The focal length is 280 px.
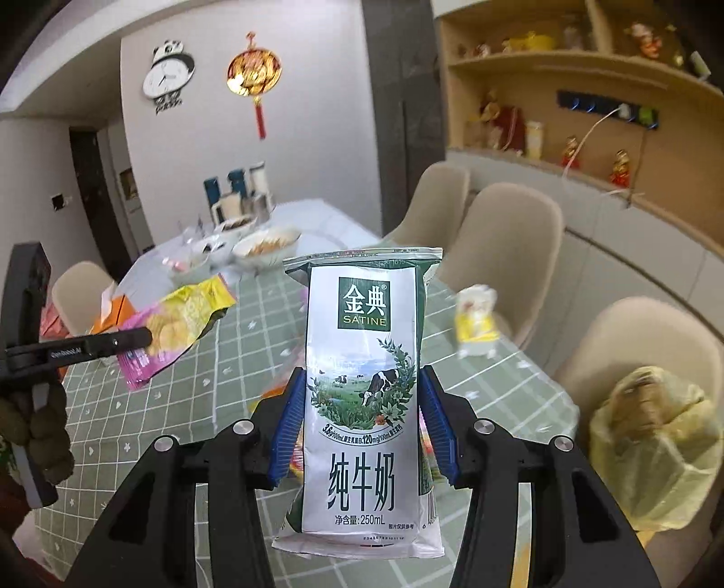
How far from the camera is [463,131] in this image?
118.2 cm

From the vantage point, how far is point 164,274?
28.92 inches

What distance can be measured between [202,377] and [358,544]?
0.389 metres

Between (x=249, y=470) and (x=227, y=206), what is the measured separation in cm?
109.8

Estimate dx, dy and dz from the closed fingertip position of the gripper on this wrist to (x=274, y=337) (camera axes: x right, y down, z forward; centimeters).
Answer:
(-14.9, 1.9, 32.0)

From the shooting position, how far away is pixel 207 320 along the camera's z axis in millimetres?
228

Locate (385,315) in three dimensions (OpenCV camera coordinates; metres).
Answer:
(0.010, 0.005, 0.124)

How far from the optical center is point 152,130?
1.220 metres

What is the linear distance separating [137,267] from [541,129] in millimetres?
1836

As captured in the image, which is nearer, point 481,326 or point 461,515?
point 461,515

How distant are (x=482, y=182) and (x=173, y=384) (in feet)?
4.318

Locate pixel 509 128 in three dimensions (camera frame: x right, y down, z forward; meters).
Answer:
(0.731, -0.880, 1.051)

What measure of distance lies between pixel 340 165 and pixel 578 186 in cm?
166.9

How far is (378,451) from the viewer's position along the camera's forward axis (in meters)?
0.102

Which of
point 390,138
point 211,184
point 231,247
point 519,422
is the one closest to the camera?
point 519,422

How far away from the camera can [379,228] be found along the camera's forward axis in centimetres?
233.0

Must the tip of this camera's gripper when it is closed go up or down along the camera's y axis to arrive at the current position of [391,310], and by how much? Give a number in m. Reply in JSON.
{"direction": "up", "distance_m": 0.034}

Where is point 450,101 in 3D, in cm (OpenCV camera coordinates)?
(43.7, -100.8, 107.0)

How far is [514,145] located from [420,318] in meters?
1.438

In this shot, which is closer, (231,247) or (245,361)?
(245,361)

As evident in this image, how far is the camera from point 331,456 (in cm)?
10.0

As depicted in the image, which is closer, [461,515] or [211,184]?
[461,515]

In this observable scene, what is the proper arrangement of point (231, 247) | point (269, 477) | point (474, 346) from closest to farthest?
point (269, 477) → point (474, 346) → point (231, 247)

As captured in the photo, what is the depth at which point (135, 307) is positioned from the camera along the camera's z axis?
23.16 inches

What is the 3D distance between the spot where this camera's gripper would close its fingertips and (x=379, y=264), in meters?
0.056

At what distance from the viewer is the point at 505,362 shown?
359 millimetres

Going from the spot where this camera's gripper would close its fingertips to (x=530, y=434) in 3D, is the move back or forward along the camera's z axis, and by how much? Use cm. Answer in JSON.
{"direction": "forward", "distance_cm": 13.2}
